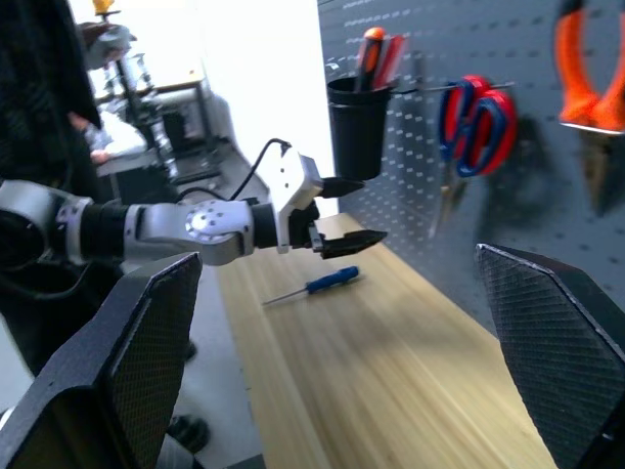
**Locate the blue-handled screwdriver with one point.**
(314, 286)

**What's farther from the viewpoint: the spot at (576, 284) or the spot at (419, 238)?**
spot at (419, 238)

